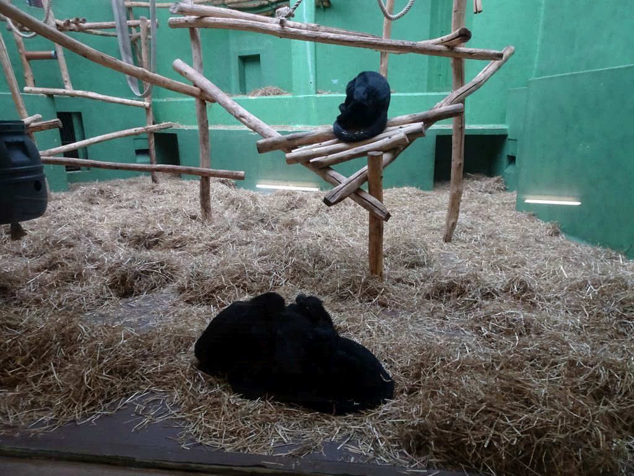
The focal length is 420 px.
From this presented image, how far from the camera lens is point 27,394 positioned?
200 centimetres

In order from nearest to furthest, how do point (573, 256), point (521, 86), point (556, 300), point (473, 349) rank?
1. point (473, 349)
2. point (556, 300)
3. point (573, 256)
4. point (521, 86)

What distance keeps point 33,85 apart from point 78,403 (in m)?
6.54

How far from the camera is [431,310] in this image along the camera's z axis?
114 inches

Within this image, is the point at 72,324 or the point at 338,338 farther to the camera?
the point at 72,324

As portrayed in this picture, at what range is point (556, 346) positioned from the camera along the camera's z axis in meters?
2.29

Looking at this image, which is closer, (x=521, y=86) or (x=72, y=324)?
(x=72, y=324)

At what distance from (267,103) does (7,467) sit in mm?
7186

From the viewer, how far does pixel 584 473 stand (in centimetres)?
148

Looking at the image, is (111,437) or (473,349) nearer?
(111,437)

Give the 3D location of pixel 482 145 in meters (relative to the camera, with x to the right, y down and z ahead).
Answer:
(2.92, -1.64, 7.42)

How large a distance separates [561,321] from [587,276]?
0.80 meters

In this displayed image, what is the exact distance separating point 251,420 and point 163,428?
0.37m

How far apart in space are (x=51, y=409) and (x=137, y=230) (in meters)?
2.60

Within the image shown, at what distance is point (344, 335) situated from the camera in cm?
247

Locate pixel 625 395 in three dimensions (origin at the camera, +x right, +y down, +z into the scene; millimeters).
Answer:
(1353, 690, 1842)

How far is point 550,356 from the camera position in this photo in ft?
7.13

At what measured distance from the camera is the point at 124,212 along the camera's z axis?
5.35m

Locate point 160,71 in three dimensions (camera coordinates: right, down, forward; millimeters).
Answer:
(-3552, -3777, 9523)

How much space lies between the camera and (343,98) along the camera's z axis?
726cm

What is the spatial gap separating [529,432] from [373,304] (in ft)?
4.91

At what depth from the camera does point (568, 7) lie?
4.65 m

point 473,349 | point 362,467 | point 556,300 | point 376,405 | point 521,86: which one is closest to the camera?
point 362,467
